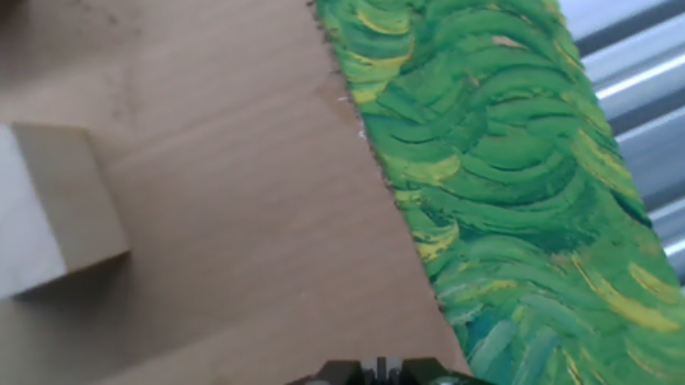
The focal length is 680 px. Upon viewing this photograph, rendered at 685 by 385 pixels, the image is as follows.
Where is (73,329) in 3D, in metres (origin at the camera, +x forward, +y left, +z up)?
(0.318, 0.120, -0.061)

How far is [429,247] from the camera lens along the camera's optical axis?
1.023 ft

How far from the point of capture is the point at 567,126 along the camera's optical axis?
30.8 cm

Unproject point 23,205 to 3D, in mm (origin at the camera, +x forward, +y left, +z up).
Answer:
(243, 108, -4)

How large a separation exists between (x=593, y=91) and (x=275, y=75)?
145 mm

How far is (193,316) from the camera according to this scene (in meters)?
0.315

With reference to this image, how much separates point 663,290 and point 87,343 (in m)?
0.263

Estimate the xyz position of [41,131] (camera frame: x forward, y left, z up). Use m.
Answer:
(0.266, 0.112, 0.023)

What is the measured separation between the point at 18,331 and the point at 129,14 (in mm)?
149

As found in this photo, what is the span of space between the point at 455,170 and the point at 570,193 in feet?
0.178

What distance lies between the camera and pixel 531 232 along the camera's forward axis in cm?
31.0

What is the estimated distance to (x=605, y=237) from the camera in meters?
0.309

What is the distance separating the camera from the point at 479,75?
0.308 meters

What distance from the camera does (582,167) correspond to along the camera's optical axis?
30.8cm

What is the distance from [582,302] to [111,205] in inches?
8.54

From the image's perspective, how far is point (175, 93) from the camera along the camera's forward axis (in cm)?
31.0

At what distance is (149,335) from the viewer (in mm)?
316

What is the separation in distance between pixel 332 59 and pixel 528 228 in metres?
0.118
